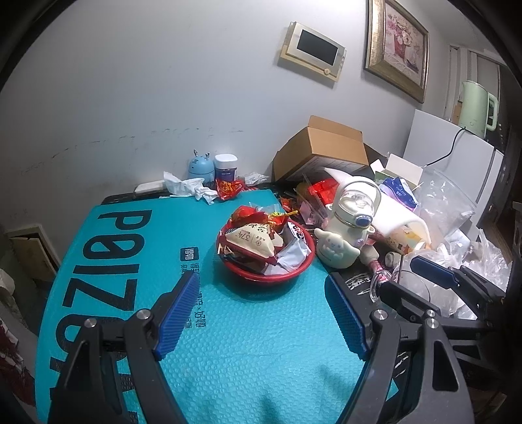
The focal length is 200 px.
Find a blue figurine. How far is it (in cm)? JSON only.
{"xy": [200, 167], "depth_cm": 56.5}
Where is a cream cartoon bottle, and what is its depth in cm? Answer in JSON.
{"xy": [346, 235], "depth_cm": 34.8}
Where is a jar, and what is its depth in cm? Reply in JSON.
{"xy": [226, 166], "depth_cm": 59.8}
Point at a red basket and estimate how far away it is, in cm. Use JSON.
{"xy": [303, 265], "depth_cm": 32.6}
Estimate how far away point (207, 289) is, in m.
0.332
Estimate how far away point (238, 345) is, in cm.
25.5
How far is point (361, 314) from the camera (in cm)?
7.3
